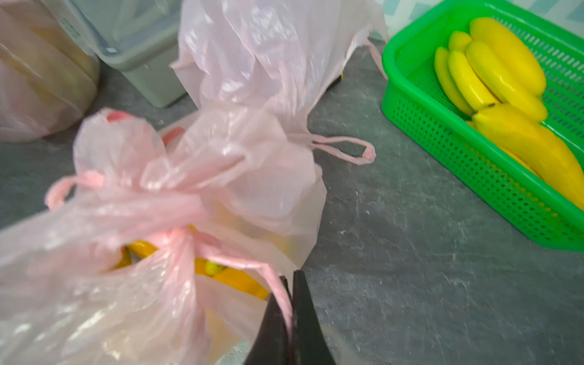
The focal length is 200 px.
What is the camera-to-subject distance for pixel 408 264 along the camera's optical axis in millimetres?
275

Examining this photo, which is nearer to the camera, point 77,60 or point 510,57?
point 510,57

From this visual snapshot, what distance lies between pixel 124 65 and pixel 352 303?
41.0 centimetres

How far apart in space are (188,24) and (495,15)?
482 millimetres

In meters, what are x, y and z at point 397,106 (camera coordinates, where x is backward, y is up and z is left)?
(-0.321, 0.103, -0.174)

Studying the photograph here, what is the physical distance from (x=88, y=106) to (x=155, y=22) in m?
0.208

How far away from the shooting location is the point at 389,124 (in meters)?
0.363

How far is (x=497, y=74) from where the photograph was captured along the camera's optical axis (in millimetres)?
298

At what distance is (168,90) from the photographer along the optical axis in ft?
1.120

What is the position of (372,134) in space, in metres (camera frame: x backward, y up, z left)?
(-0.354, 0.069, -0.147)

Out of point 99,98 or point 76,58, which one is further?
point 99,98

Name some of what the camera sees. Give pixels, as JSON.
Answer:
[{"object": "thin pink handle strand", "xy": [250, 263]}]

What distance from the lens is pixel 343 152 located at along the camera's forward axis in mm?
338

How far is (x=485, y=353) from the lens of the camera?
0.784 ft

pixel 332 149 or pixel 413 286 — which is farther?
pixel 332 149

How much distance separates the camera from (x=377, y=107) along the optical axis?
1.237ft

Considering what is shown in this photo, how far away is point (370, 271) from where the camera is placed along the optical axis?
0.891 ft

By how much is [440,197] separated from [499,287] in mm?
123
